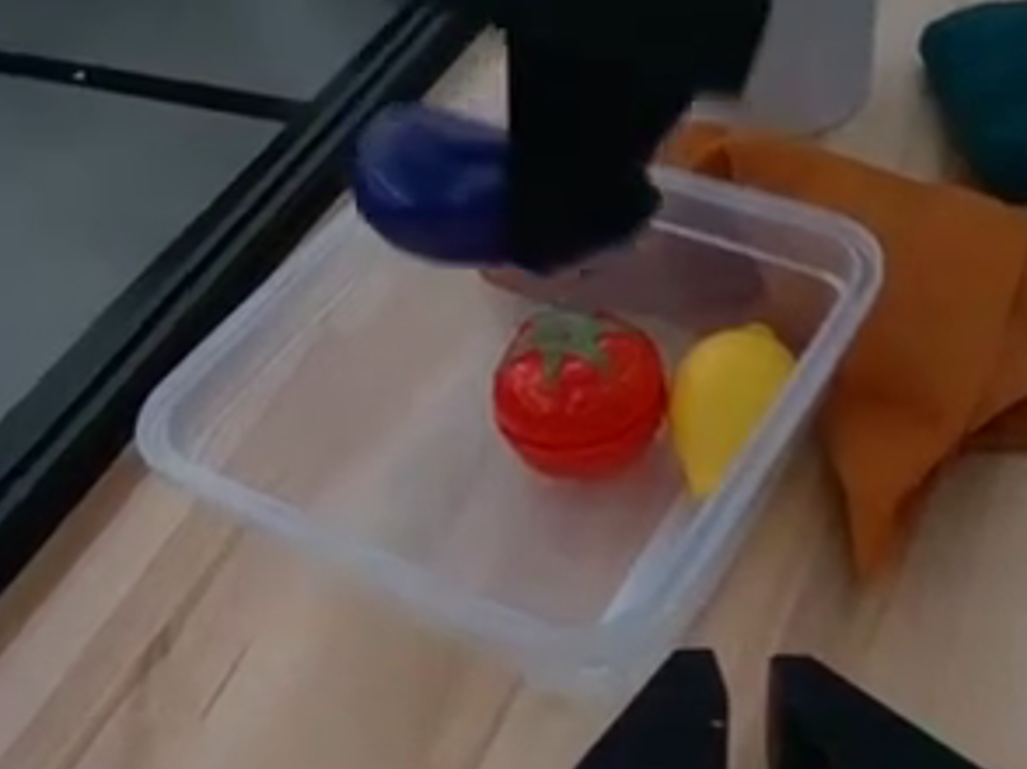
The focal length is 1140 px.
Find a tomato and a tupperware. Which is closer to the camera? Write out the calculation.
Tomato: pixel (578, 393), depth ≈ 33.4 cm
Tupperware: pixel (358, 452), depth ≈ 39.3 cm
Comparison: 33.4 < 39.3
Closer: tomato
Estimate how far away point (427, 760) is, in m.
0.320
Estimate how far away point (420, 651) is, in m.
0.342
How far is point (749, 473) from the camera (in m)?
0.288
